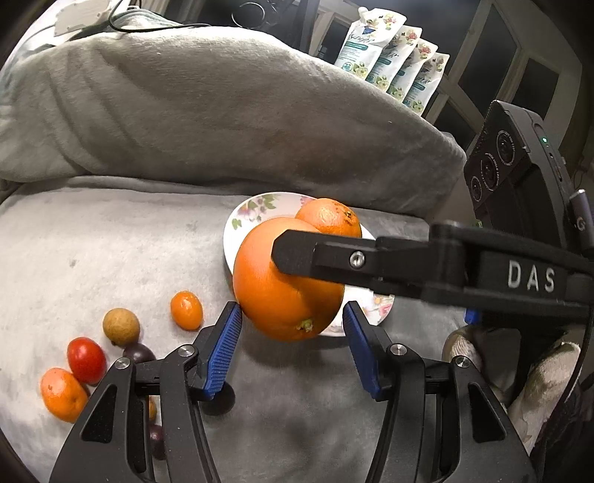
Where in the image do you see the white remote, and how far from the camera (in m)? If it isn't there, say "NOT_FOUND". NOT_FOUND
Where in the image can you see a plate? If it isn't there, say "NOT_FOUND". (253, 212)
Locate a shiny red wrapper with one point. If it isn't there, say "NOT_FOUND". NOT_FOUND
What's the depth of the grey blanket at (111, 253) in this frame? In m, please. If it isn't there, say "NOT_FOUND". 0.16 m.
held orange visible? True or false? True.
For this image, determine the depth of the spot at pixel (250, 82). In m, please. 0.18 m.
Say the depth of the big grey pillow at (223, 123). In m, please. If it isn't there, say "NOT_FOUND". 0.20 m.
